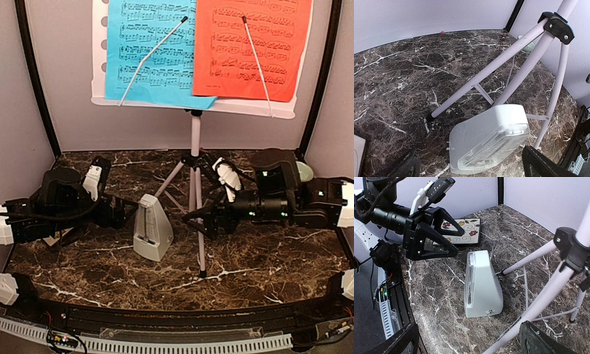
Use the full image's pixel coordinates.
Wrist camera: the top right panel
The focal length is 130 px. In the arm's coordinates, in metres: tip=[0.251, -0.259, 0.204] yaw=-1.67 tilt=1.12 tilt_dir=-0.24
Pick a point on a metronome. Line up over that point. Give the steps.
Metronome: at (486, 136)
Where the gripper would land: (448, 167)
Offset right in the picture ~ 0.024 m
Offset up in the picture ~ 0.025 m
Picture right, in the arm's axes = (cos(yaw), sin(yaw)) = (cos(-1.67), sin(-1.67)) = (-0.099, -0.995)
Picture up, in the arm's axes = (-sin(yaw), cos(yaw)) = (0.995, -0.099)
Move = offset right * picture right + offset up * picture up = 0.024 * (-0.099, -0.995) + 0.025 * (0.995, -0.099) = (0.022, -0.026) m
New position = tip + move = (0.251, -0.259) + (0.022, -0.026) = (0.273, -0.285) m
Distance to move = sqrt(0.022**2 + (-0.026)**2) = 0.034 m
Lined up to begin with (within 0.02 m)? 0.034 >= 0.02, so no
